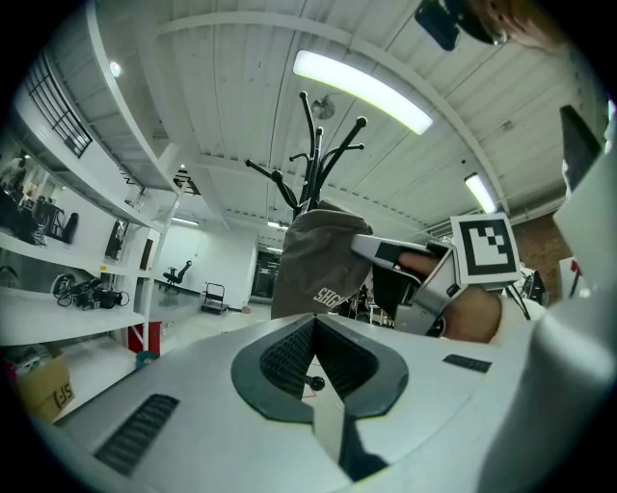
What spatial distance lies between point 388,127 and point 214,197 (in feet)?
11.111

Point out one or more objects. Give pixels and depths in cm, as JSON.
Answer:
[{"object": "cap", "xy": [313, 266], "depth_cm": 20.7}]

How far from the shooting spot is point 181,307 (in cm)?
276.6

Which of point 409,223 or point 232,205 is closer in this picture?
point 409,223

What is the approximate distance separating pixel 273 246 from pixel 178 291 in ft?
11.562

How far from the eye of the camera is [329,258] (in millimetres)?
205

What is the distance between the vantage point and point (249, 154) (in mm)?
1847

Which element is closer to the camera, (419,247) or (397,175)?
(419,247)

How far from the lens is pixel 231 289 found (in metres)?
4.013

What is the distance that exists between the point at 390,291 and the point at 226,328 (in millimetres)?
3380

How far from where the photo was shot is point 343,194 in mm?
2397

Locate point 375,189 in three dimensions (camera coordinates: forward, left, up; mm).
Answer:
(2214, -1108, 946)

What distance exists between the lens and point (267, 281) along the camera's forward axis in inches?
188.66

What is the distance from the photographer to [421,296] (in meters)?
0.111

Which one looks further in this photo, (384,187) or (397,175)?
(384,187)

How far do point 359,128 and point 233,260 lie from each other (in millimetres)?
4613

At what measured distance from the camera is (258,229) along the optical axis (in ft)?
14.462

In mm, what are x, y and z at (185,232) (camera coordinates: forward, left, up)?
(3862, 3983, 427)
